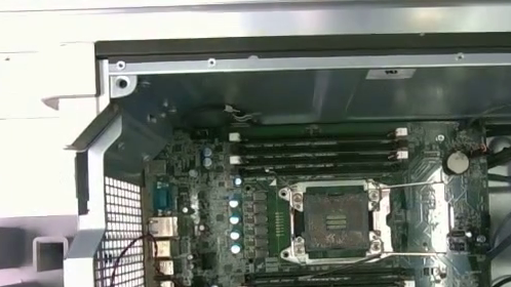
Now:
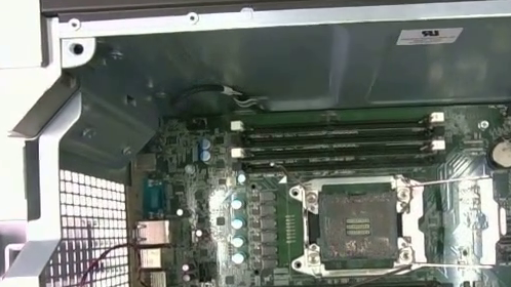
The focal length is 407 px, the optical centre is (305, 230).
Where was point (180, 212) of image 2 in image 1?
[185, 210]
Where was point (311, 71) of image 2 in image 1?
[298, 96]
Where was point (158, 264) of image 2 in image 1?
[168, 254]
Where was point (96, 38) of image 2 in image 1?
[137, 76]
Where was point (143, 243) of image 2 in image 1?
[155, 236]
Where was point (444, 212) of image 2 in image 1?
[408, 210]
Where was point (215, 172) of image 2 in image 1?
[215, 176]
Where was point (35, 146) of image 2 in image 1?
[84, 156]
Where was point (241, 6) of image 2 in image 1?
[249, 54]
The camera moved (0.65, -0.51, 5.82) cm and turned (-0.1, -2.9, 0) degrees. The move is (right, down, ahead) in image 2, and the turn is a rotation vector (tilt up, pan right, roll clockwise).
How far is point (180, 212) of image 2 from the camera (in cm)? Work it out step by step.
Match in image 1: (185, 210)
Lens distortion: small
Corrected for the turn = (185, 210) rotated by (0.1, 2.9, 0) degrees = (207, 210)
Shift in x = 207 - 180 = 27 px
Pixels from centre = 207 - 305 = -98 px
Depth = (focal length * move right - pixels from centre * move ahead) / shift = (407 * 0.65 - (-98) * 5.82) / 27 = (264.55 - (-570.36)) / 27 = 834.91 / 27 = 30.9 cm
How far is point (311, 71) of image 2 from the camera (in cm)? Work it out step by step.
Match in image 1: (298, 96)
Lens distortion: small
Corrected for the turn = (298, 96) rotated by (0.1, 2.9, 0) degrees = (319, 95)
Shift in y = 95 - 71 = 24 px
Pixels from centre = 95 - 230 = -135 px
Depth = (focal length * move down - pixels from centre * move ahead) / shift = (407 * (-0.51) - (-135) * 5.82) / 24 = (-207.57 - (-785.7)) / 24 = 578.13 / 24 = 24.1 cm
